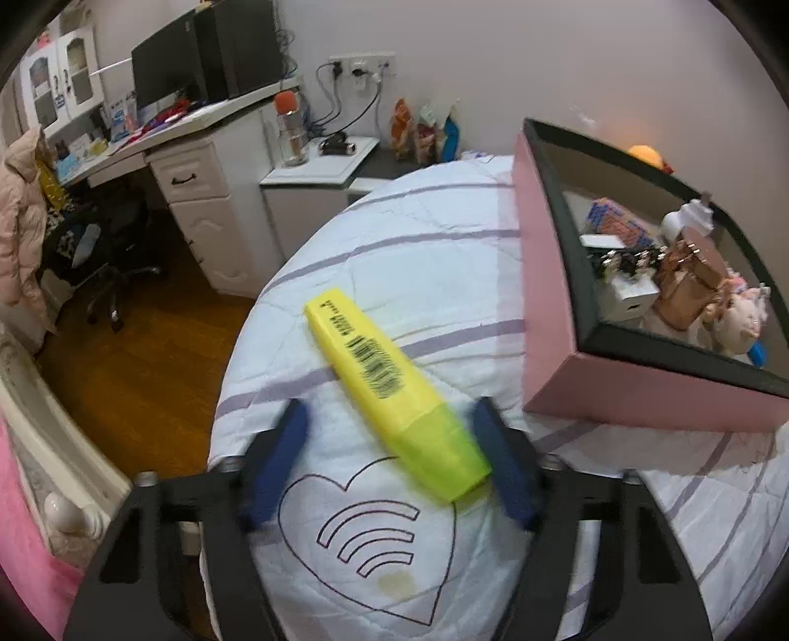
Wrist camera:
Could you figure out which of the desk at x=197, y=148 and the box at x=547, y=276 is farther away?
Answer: desk
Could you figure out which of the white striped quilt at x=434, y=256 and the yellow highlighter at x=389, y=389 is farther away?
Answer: white striped quilt
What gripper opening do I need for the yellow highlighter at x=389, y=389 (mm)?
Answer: 27
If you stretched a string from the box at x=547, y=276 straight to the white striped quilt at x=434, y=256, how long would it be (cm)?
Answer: 6.8
